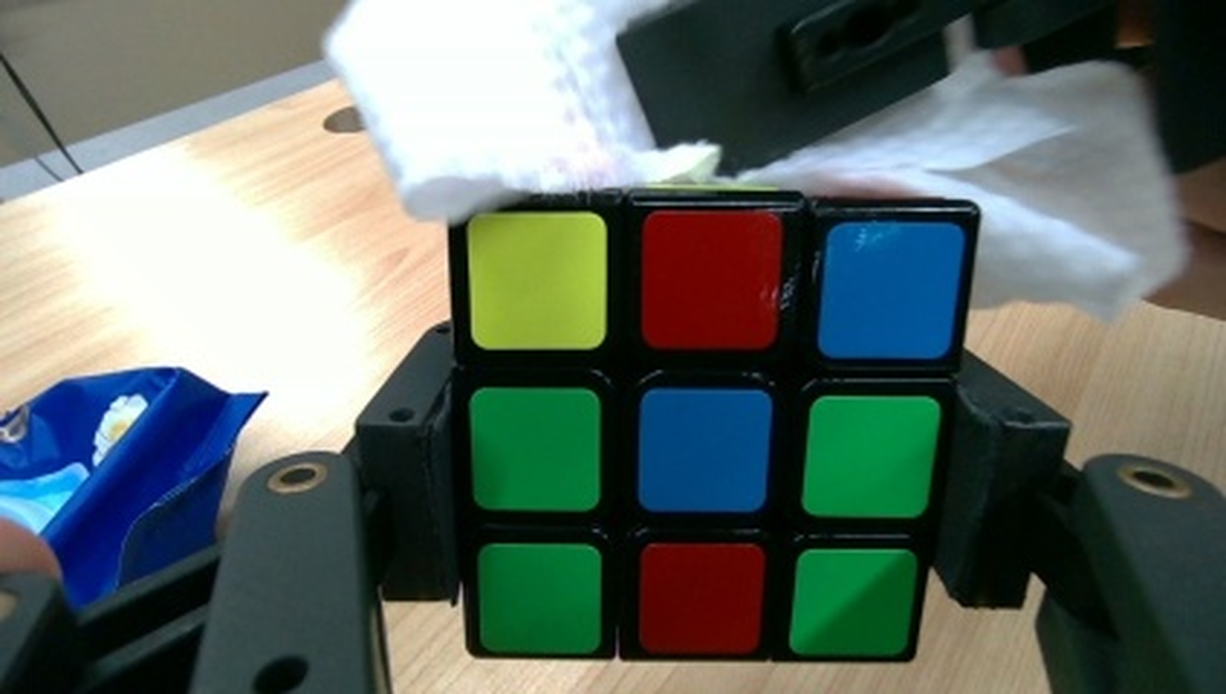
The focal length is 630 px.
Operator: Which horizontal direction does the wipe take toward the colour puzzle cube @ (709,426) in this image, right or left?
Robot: right
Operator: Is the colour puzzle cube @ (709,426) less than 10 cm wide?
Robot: yes
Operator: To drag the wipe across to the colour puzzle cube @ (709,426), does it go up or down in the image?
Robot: down
